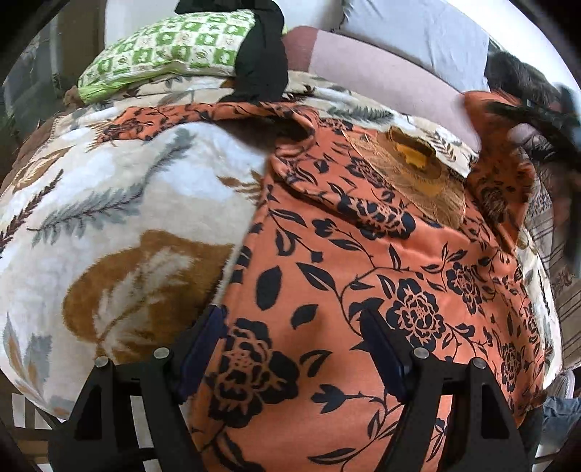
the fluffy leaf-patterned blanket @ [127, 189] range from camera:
187 millimeters.
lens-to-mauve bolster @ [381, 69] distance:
426 millimeters.
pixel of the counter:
Not visible.
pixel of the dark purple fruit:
Not found.
